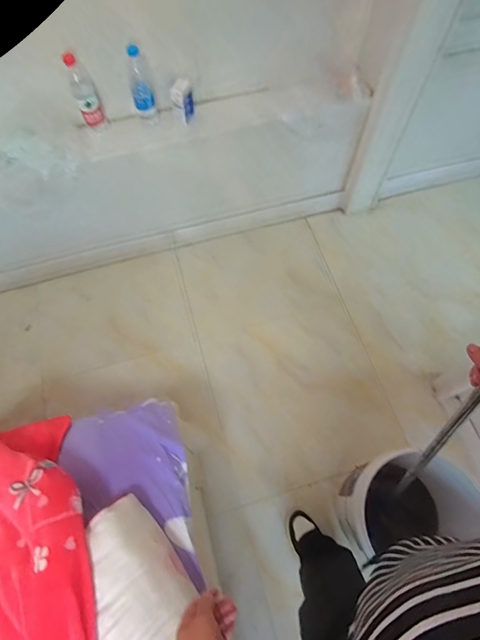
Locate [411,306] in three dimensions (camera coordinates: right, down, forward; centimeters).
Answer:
(68.7, -5.4, 145.6)

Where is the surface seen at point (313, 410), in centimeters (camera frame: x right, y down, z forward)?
(26.3, 32.4, 130.2)

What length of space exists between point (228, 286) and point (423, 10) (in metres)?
1.031

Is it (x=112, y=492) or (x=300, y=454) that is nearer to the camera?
(x=112, y=492)

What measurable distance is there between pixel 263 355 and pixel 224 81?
92.3 centimetres

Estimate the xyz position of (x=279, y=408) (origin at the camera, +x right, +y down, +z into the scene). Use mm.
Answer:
(142, 318, 1311)

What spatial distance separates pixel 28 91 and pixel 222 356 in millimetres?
1022

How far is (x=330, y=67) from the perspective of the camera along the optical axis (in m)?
1.163

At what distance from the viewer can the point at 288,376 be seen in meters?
1.351

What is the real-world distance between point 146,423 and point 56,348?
2.899 feet

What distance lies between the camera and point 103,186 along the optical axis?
47.86 inches

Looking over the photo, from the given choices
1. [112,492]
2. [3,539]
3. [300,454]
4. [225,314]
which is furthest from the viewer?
[225,314]

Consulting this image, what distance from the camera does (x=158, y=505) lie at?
2.267 ft

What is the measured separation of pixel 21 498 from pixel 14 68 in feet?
3.634

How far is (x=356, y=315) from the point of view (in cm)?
144.5

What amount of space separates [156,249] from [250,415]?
0.805 meters

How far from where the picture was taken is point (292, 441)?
49.76 inches

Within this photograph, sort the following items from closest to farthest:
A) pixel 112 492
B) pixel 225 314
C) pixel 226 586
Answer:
pixel 112 492 < pixel 226 586 < pixel 225 314

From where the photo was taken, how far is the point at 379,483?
3.535 ft

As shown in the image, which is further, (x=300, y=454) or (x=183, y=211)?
(x=183, y=211)

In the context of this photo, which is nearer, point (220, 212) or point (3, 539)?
point (3, 539)

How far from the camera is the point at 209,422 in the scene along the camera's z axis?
4.180ft

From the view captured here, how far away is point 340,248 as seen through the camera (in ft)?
5.055
